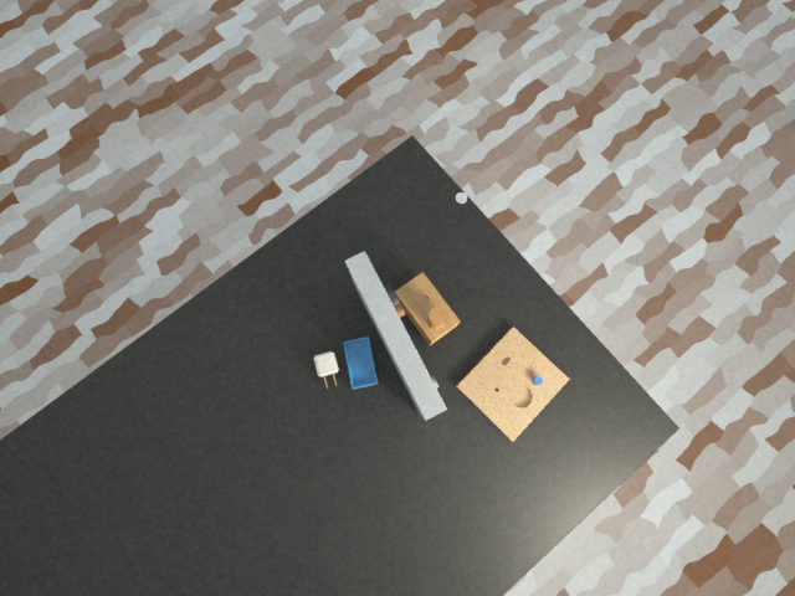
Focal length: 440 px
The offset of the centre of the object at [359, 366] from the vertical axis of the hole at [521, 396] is 22.2 cm.
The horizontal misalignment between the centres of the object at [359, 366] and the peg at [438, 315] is 11.3 cm.
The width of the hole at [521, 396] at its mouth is 3.0 cm.
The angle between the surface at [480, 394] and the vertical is 90 deg.
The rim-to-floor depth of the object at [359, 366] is 0.8 cm.
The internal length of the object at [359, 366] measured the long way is 6.1 cm.
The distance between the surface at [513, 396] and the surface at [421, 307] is 17.5 cm.
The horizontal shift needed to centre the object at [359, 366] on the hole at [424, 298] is 11.9 cm.
